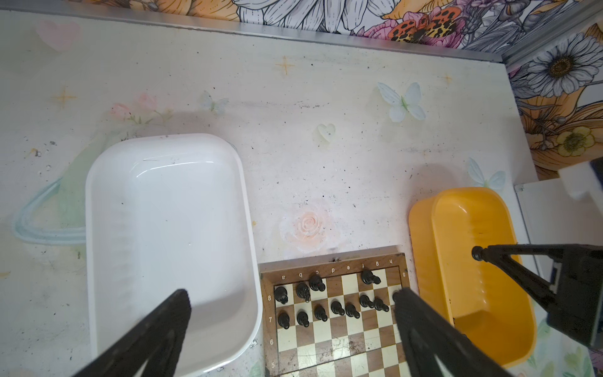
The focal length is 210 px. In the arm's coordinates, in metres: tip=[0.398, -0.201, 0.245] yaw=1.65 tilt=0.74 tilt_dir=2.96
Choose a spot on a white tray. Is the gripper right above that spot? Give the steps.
White tray: pixel (170, 237)
Where the gripper would land: (260, 263)
Gap right in the image ~ -0.116 m
Gap up in the image ~ 0.028 m
Image right, in the arm's axes = (cos(yaw), sin(yaw)) = (cos(1.65), sin(1.65)) = (-0.079, 0.997)
Image up, in the arm's axes = (-sin(yaw), cos(yaw)) = (-0.997, -0.079)
Move = gap right * image right + gap up * image up = -0.116 * (-0.079, 0.997) + 0.028 * (-0.997, -0.079) = (-0.019, -0.118) m
Goal = tip + move = (0.398, -0.201) + (-0.019, -0.118) = (0.379, -0.319) m
Length of the move = sqrt((-0.019)**2 + (-0.118)**2) = 0.120 m
Lined up (within 0.02 m)? 0.120 >= 0.02, so no
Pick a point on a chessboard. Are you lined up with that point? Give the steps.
Chessboard: pixel (331, 333)
Where the gripper would land: (260, 263)
Gap right in the image ~ 0.110 m
Gap up in the image ~ -0.097 m
Image right, in the arm's axes = (cos(yaw), sin(yaw)) = (cos(1.65), sin(1.65)) = (-0.079, 0.997)
Image up, in the arm's axes = (-sin(yaw), cos(yaw)) = (-0.997, -0.079)
Move = gap right * image right + gap up * image up = 0.110 * (-0.079, 0.997) + (-0.097) * (-0.997, -0.079) = (0.088, 0.117) m
Goal = tip + move = (0.398, -0.201) + (0.088, 0.117) = (0.486, -0.084) m
Length of the move = sqrt(0.088**2 + 0.117**2) = 0.146 m
Lined up (within 0.02 m)? 0.146 >= 0.02, so no
